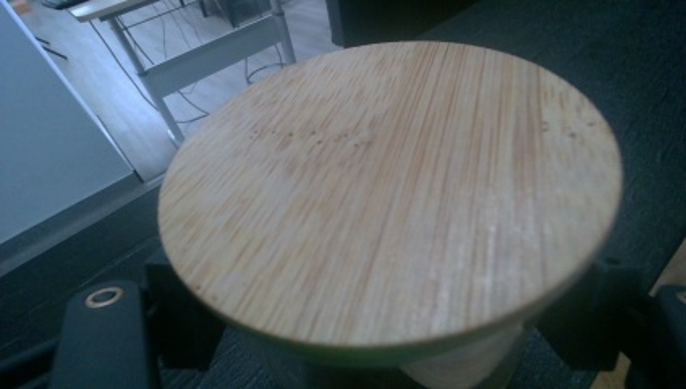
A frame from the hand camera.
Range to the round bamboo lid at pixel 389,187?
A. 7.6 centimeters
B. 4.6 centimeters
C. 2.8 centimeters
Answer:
B. 4.6 centimeters
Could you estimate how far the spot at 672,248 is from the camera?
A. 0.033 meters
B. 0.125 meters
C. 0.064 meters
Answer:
B. 0.125 meters
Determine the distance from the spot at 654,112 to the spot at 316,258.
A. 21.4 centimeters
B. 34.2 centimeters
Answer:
A. 21.4 centimeters
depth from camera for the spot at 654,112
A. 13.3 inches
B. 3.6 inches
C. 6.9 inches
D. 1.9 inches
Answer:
C. 6.9 inches
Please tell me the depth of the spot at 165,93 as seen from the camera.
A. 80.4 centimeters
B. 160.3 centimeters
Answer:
B. 160.3 centimeters
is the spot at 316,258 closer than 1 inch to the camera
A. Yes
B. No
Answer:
B. No
